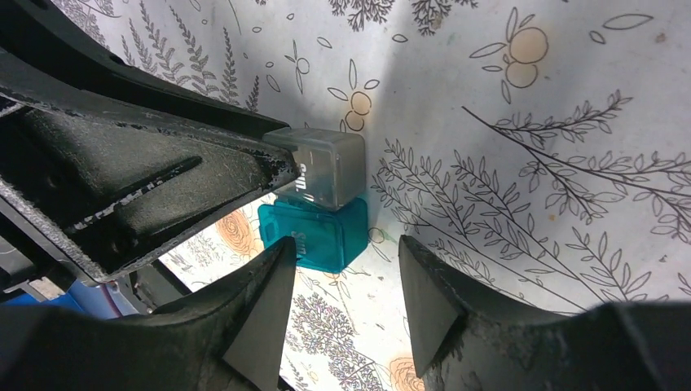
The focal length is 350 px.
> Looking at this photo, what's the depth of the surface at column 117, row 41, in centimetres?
Looks like 22.6 cm.
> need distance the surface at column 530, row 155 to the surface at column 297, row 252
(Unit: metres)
0.098 m
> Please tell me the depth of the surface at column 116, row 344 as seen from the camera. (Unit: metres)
Roughly 0.042 m from the viewpoint.
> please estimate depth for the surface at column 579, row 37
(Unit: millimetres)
Maybe 92 mm.
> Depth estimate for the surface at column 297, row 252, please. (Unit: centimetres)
Depth: 15.4 cm.
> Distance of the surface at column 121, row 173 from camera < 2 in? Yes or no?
No.
